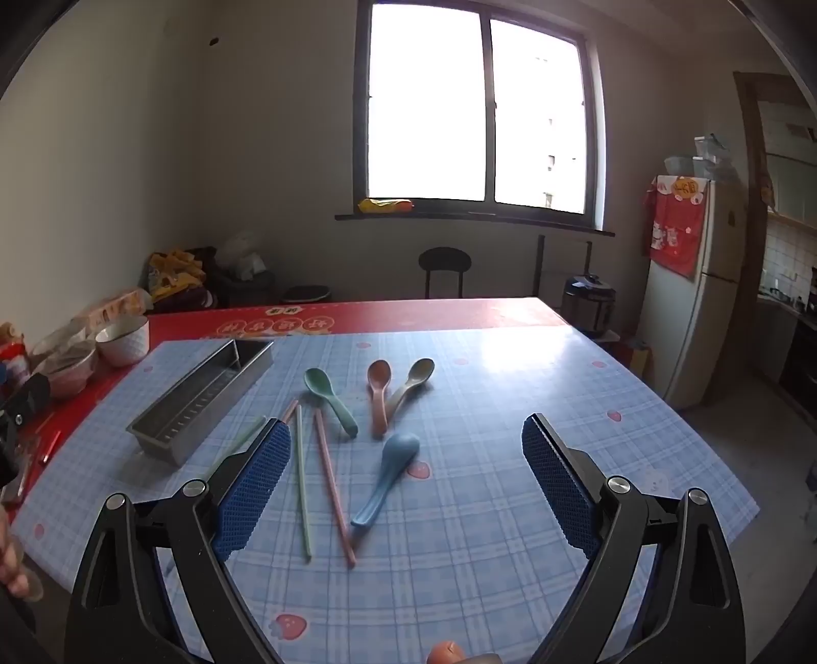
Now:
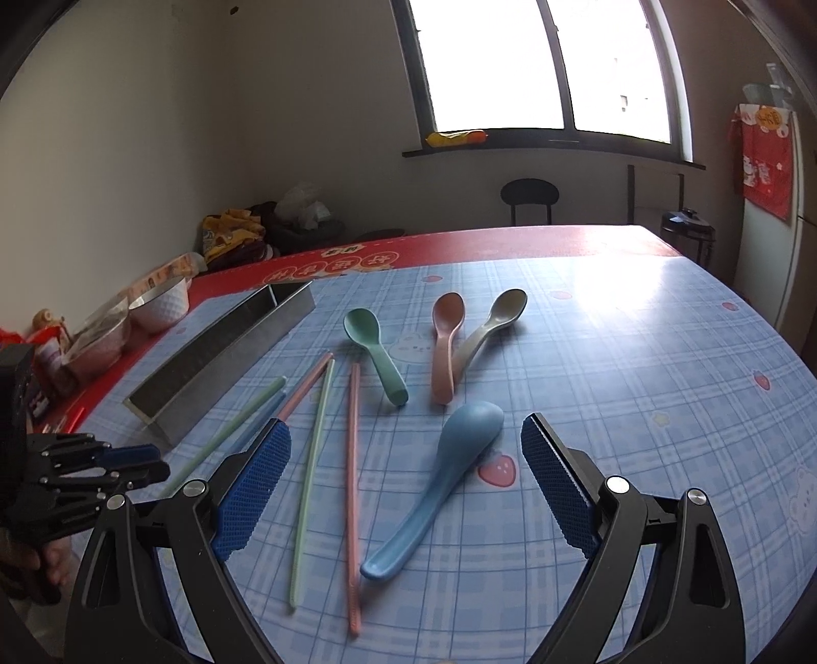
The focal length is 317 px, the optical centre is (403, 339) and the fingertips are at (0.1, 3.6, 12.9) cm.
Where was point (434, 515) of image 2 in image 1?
[385, 494]
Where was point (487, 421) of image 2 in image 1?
[410, 443]
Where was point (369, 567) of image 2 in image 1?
[355, 520]
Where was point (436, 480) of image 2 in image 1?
[384, 476]
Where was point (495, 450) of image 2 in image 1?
[416, 460]
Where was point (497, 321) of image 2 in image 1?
[413, 381]
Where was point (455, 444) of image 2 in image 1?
[393, 456]
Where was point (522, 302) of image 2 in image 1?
[430, 368]
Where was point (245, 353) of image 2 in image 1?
[228, 396]
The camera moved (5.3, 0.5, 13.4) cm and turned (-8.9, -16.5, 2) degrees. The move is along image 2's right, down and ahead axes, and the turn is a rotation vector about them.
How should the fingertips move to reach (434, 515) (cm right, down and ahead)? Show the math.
Same point in image 1: (385, 494)
Lens distortion: large, but it has little effect on this depth
With the camera's turn undone = (385, 494) rotated by (8.9, 16.5, -2) degrees = (481, 439)
Parallax in y = 439 − 515 = -76 px
Pixels from centre = 439 − 339 = 100 px
Depth = (focal length × move down − pixels from centre × move ahead) / parallax = (317 × 0.5 − 100 × 13.4) / (-76) = (158.5 − 1340) / (-76) = -1181.5 / (-76) = 15.5 cm
Right of the camera ≈ 1.7 cm
Down from the camera ≈ 9.7 cm
Offset = (right, down, depth) − fingertips = (1.7, 9.7, 15.5) − (0.1, 3.6, 12.9) = (1.6, 6.1, 2.6) cm
Between the fingers? no
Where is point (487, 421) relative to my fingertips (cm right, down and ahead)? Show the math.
Same point in image 1: (410, 443)
Lens distortion: too large to triangulate
Depth ≈ 19.6 cm
Right of the camera ≈ 5.5 cm
Down from the camera ≈ 5.3 cm
Offset = (right, down, depth) − fingertips = (5.5, 5.3, 19.6) − (0.1, 3.6, 12.9) = (5.4, 1.7, 6.7) cm
Between the fingers? no
